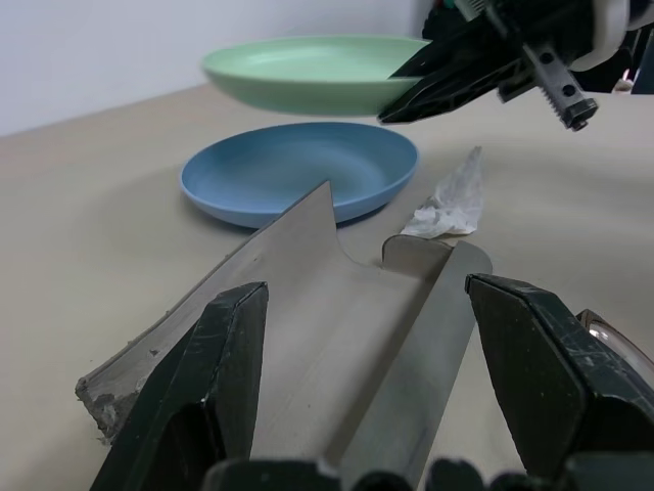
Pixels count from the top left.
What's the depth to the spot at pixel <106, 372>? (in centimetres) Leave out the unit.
8.5

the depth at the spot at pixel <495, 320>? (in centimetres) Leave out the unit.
8.9

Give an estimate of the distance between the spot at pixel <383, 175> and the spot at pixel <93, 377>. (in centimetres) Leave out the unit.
26.2

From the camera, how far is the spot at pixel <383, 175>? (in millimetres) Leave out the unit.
313

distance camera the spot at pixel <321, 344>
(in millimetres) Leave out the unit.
179

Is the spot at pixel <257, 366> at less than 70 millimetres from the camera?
No

